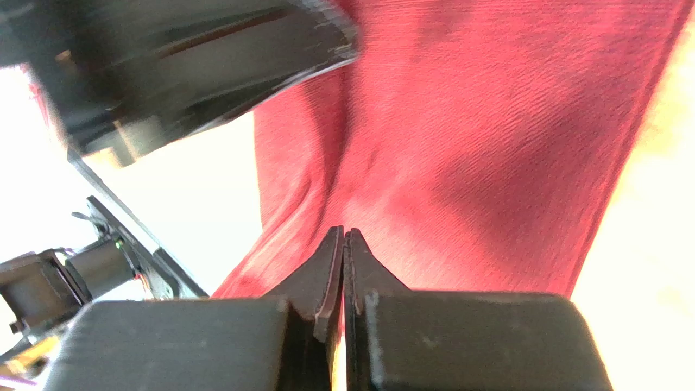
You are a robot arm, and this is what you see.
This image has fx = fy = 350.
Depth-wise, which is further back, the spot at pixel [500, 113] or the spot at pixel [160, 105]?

the spot at pixel [500, 113]

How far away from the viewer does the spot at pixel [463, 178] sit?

about 13.8 cm

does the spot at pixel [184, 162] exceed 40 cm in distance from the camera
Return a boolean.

false

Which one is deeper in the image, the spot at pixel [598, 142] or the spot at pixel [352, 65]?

the spot at pixel [352, 65]

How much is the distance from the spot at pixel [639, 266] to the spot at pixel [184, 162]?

about 28.9 cm

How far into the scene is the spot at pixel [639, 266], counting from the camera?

about 11.9 cm

